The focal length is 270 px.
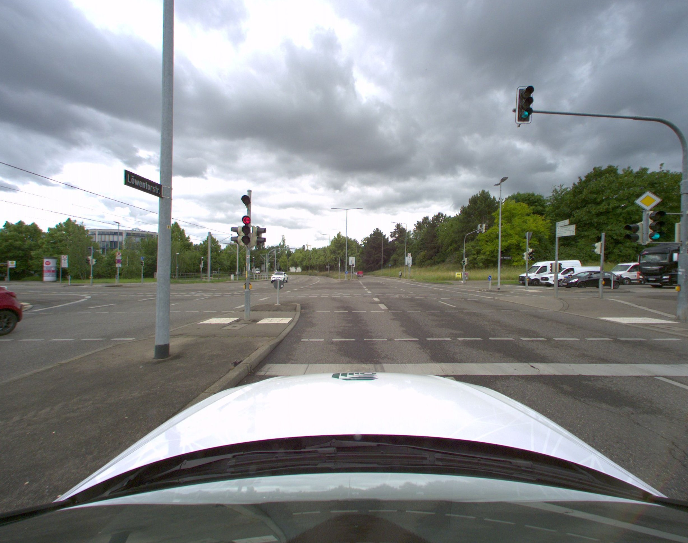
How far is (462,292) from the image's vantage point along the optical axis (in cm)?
1842

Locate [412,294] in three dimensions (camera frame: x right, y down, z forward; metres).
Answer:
(4.40, 1.45, 17.37)

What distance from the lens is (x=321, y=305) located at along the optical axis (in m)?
11.6

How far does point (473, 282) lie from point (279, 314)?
30150mm

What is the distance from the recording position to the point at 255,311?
10171 millimetres

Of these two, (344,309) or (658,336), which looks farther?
(344,309)

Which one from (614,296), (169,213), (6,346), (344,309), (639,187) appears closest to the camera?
(169,213)

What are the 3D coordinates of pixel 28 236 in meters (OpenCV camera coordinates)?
(-62.55, -6.79, 55.54)

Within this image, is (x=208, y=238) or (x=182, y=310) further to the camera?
(x=208, y=238)

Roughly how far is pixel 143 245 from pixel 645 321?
71071 mm

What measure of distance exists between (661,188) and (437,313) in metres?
54.2

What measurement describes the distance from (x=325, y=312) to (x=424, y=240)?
230 feet

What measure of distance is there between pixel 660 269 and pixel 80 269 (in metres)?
73.1

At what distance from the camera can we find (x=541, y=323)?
24.4 ft

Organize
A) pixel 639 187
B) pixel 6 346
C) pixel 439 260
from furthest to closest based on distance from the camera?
pixel 439 260 → pixel 639 187 → pixel 6 346

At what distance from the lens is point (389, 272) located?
251ft

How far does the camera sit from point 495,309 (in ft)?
33.4

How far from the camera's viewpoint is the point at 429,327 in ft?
23.2

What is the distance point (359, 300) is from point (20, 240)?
248 ft

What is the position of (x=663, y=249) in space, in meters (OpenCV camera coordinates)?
(25.76, -1.79, 21.27)

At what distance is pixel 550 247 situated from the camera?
43.8m

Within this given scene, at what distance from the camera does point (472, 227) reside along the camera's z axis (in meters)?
51.2

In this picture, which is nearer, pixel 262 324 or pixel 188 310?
pixel 262 324
